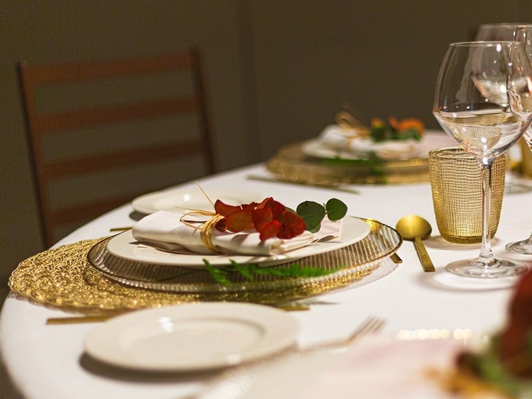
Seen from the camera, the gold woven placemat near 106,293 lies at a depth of 4.1 feet.
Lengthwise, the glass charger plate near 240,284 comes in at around 1.0 feet.
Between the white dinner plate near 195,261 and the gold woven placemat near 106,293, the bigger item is the gold woven placemat.
